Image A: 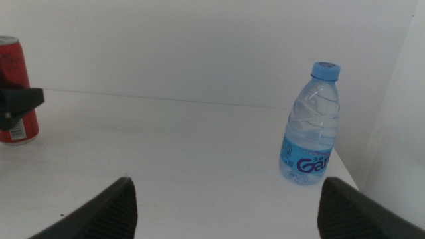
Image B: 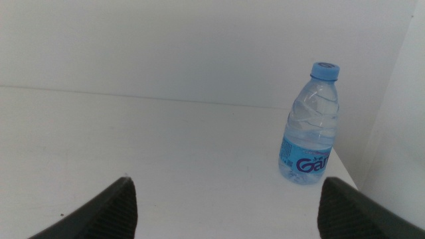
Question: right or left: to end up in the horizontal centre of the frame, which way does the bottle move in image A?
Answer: Left

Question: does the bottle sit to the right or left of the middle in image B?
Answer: Right

